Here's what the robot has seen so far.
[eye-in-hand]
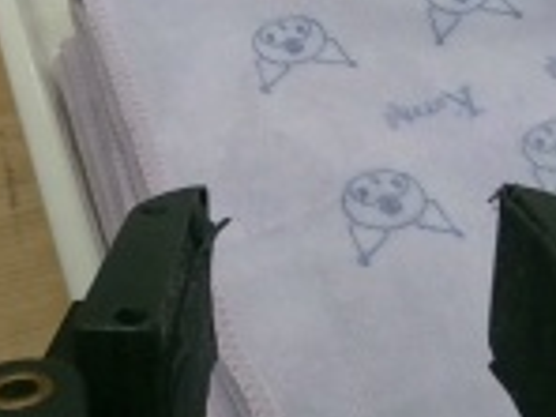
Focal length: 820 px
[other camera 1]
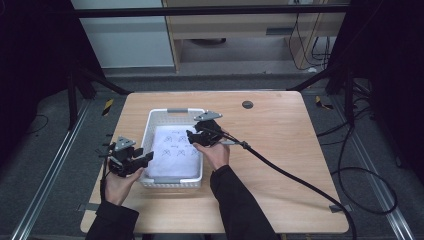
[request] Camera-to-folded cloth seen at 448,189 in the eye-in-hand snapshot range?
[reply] ~20.7 cm
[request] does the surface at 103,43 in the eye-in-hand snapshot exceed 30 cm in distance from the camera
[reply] No
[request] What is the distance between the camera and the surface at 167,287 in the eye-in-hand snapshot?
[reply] ~8.2 cm
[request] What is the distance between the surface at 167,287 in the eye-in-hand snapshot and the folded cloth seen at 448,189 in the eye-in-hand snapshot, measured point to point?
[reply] ~13.7 cm
